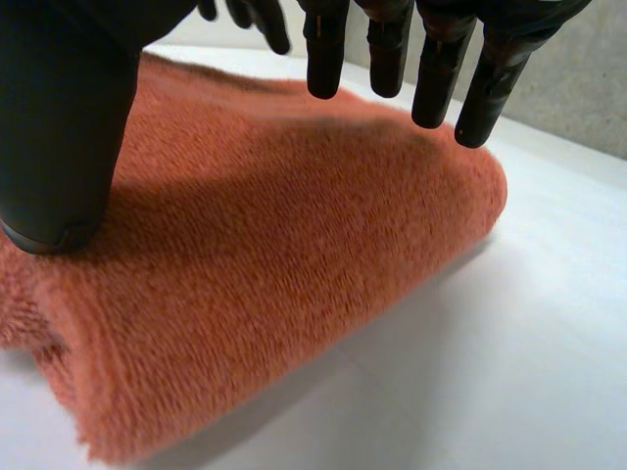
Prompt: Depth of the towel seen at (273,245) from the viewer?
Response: 12.1 cm

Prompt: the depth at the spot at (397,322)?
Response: 15.8 cm

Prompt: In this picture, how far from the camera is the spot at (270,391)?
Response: 12.3 cm

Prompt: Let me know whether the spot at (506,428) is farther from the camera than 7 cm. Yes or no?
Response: Yes

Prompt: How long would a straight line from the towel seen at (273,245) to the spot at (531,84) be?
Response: 59.3 cm

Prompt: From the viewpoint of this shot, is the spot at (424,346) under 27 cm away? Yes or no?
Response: Yes

